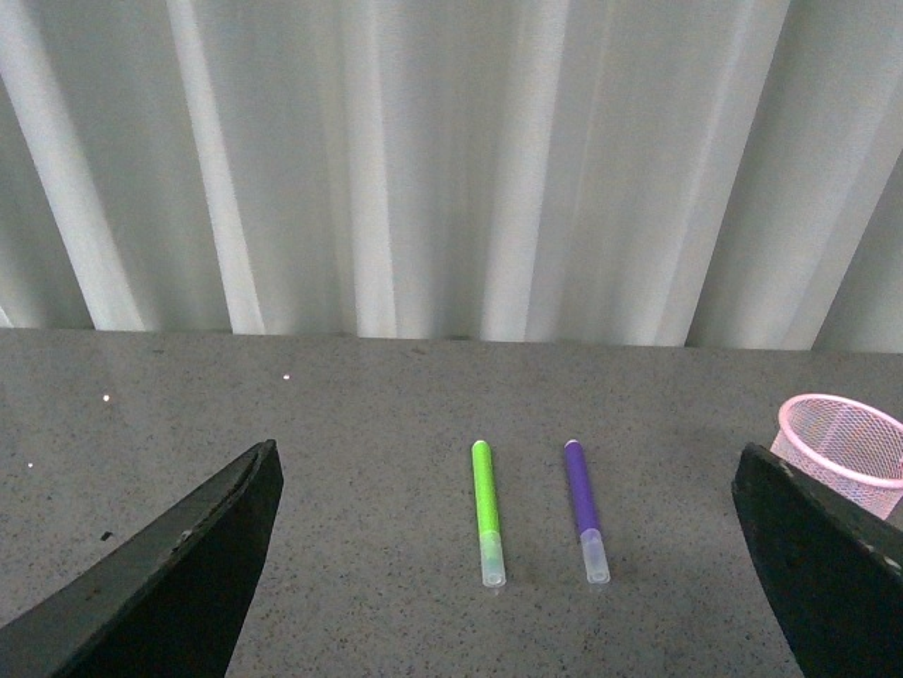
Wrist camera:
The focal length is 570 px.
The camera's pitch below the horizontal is 30°.
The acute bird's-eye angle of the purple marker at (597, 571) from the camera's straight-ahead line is 1°.
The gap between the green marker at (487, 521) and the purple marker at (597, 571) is 5.7 centimetres.
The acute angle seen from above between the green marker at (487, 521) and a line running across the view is 88°.
